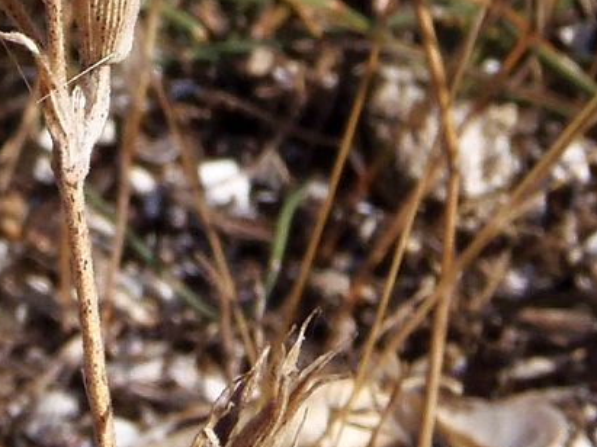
### Find the depth of the broken seashell at [506, 427].
1) 10.4 centimetres 2) 20.2 centimetres
2)

### Camera-to-plant stem at [102, 424] range?
1) 11.7 centimetres 2) 17.6 centimetres
1)

